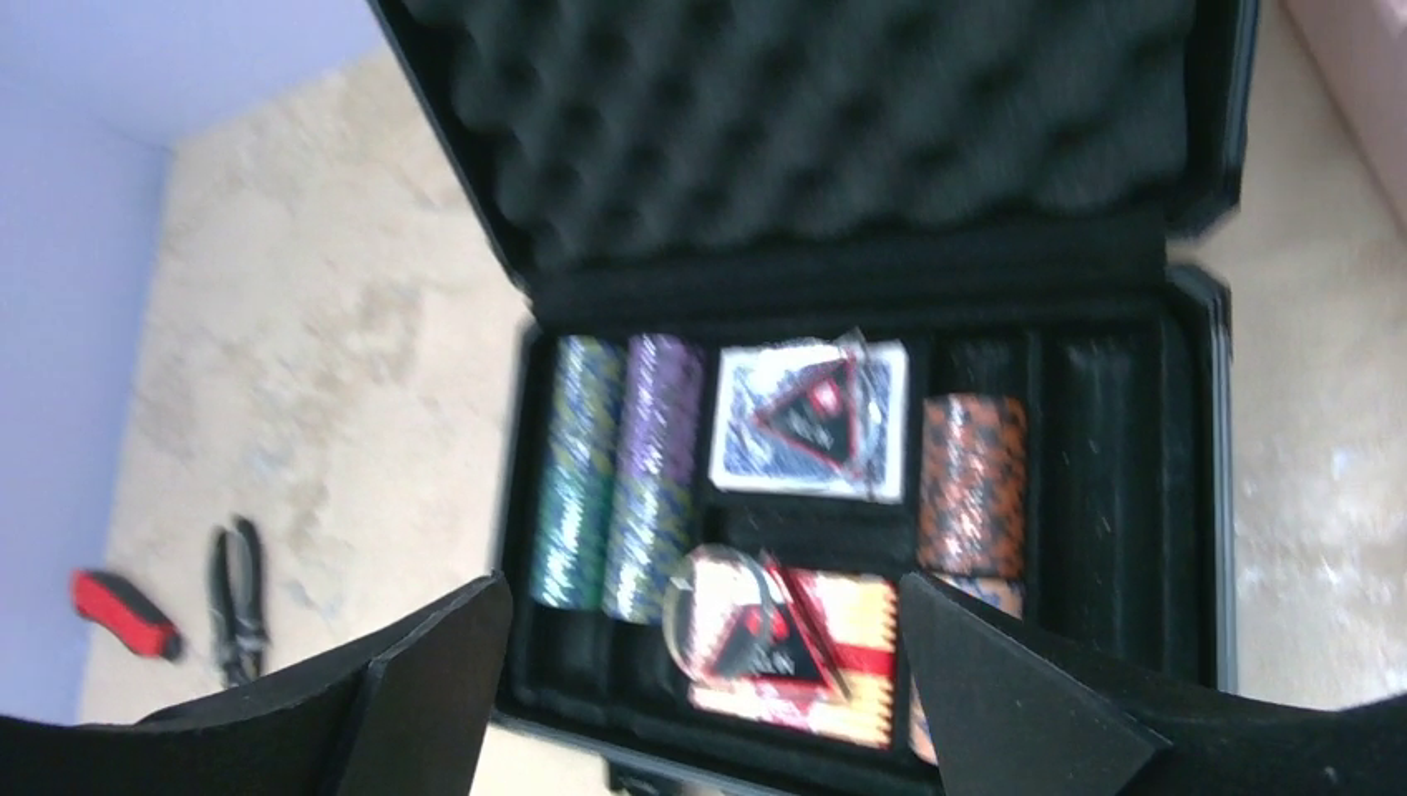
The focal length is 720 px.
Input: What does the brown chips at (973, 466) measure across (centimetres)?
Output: 3.8 centimetres
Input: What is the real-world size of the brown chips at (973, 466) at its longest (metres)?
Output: 0.070 metres
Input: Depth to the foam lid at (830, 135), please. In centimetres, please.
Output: 28.8 centimetres
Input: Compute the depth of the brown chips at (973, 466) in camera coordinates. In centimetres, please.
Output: 27.8 centimetres
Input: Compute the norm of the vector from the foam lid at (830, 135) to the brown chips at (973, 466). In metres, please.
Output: 0.143 metres
